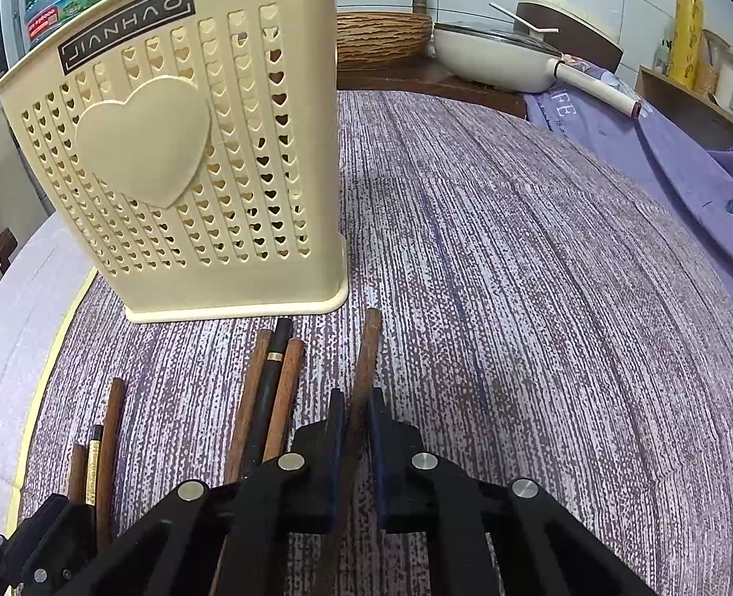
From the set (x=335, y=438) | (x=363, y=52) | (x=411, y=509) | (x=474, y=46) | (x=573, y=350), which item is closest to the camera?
(x=411, y=509)

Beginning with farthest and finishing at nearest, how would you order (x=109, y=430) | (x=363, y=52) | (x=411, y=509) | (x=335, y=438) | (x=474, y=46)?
(x=363, y=52) > (x=474, y=46) > (x=109, y=430) > (x=335, y=438) > (x=411, y=509)

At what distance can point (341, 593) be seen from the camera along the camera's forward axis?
78 mm

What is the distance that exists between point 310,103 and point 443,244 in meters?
0.128

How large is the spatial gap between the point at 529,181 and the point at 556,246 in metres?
0.092

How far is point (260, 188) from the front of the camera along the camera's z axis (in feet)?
0.350

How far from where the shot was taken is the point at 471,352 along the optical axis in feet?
0.473

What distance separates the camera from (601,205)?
239 mm

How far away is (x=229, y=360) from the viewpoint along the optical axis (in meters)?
0.141

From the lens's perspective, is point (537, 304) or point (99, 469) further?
point (537, 304)

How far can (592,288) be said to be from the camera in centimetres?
17.2

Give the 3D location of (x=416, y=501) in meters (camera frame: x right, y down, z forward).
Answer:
(0.012, 0.048, 0.067)

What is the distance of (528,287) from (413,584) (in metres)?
0.157

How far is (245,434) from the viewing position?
0.115 metres

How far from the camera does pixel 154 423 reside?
11.8 cm

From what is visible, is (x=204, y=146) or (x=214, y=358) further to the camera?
(x=214, y=358)

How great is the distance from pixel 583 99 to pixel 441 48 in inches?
11.86

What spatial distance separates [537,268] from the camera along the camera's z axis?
0.595 feet

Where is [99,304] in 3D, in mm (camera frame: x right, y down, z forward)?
(-176, 2, 163)

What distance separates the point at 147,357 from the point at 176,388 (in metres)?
0.029

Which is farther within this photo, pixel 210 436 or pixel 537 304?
pixel 537 304

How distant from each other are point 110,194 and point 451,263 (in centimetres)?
17.4

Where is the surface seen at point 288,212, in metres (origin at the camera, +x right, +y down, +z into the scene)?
(-0.029, -0.032, 0.117)
